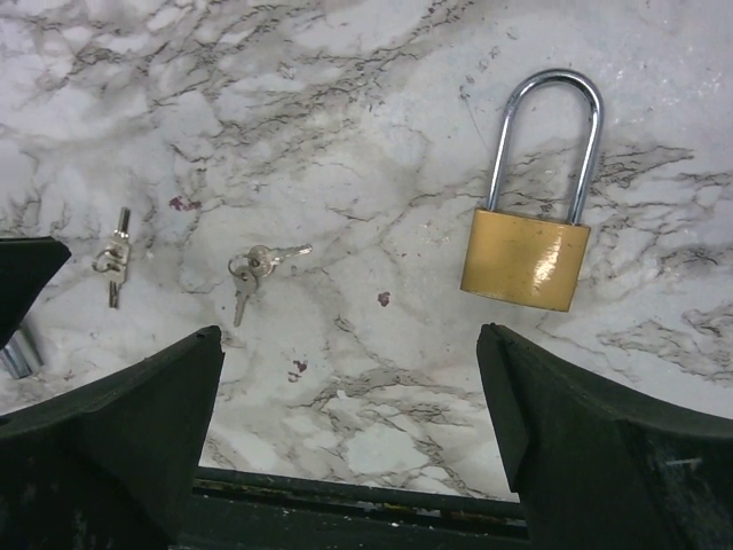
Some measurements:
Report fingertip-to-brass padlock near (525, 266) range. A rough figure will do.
~12 centimetres
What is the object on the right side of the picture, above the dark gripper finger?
A brass padlock
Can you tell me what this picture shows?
A brass padlock with a long shackle, a pair of small keys on a ring and a few other small metal items lie on a grey-and-white marbled surface, with dark gripper fingers at the edges.
